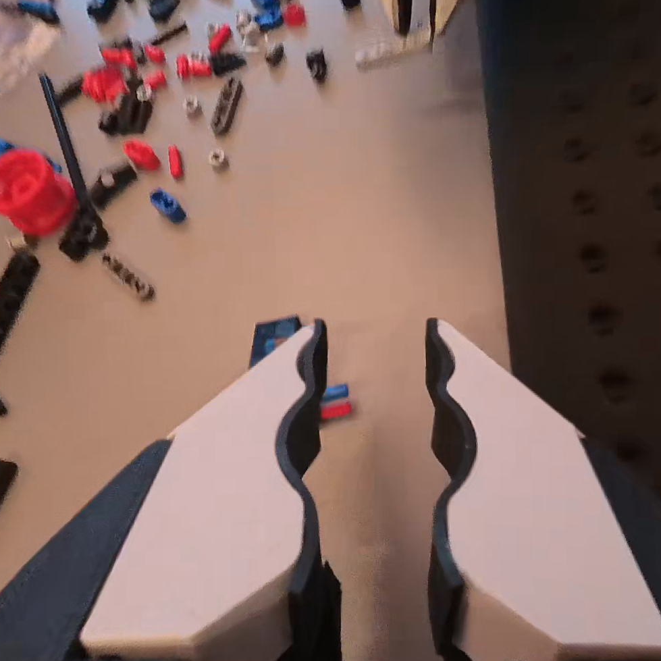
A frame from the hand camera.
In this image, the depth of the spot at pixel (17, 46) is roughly 12.7 inches.
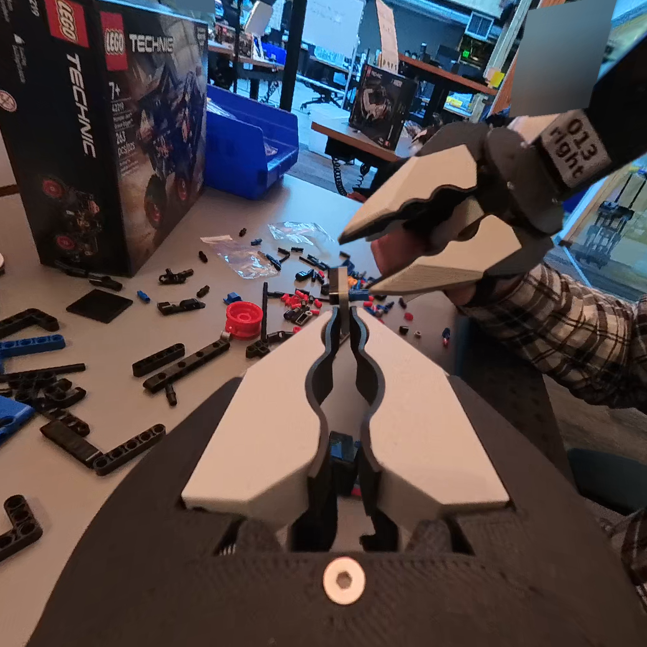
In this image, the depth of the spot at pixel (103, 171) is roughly 10.8 inches.
